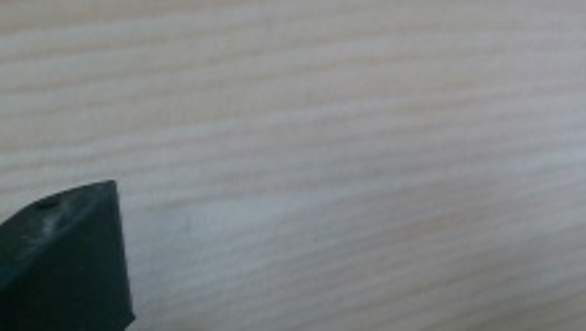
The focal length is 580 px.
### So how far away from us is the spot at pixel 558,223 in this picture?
It's about 0.115 meters away.

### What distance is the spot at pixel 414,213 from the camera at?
0.118 meters, roughly.

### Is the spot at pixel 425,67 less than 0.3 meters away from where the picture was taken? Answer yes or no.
yes

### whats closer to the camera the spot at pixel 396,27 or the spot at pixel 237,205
The spot at pixel 237,205, it seems.

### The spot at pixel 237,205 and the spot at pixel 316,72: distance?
I get 0.038 meters.

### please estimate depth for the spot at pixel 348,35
It's about 0.142 meters away.

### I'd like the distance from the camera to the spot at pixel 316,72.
The spot at pixel 316,72 sits about 0.137 meters away.

